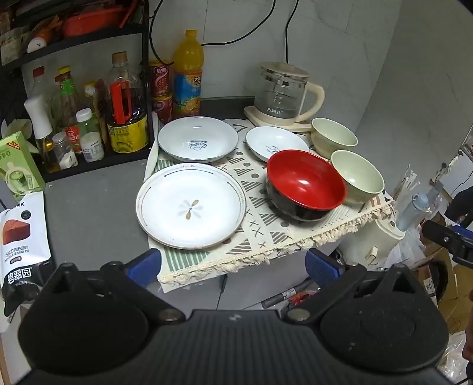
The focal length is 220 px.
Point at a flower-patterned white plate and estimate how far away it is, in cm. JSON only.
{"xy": [192, 206], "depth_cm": 42.0}
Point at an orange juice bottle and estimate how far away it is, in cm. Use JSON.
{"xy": [189, 54], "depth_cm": 47.6}
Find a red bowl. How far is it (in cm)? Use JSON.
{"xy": [303, 177], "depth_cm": 48.4}
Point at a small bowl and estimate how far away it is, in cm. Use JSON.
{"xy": [363, 179], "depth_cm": 51.6}
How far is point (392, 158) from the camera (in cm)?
98.1
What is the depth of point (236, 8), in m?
0.475
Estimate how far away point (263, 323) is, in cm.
5.5
